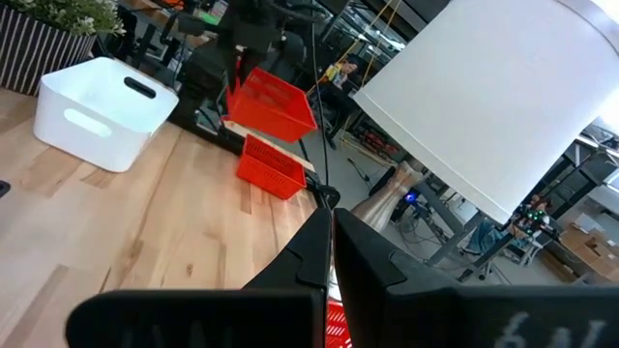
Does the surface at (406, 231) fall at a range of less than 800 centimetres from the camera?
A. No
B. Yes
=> B
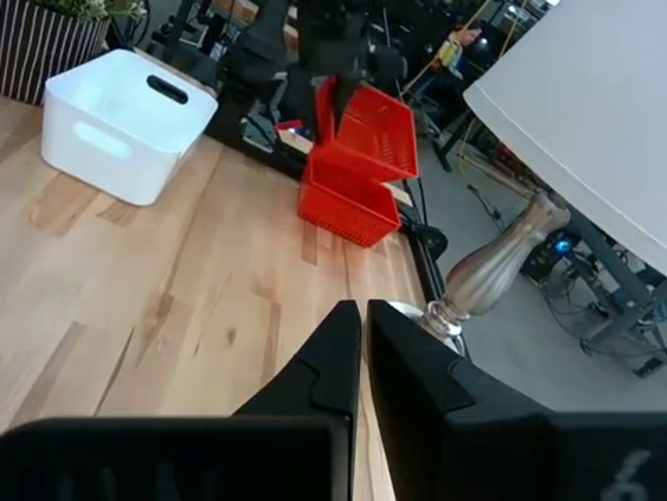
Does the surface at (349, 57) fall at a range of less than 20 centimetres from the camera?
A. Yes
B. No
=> B
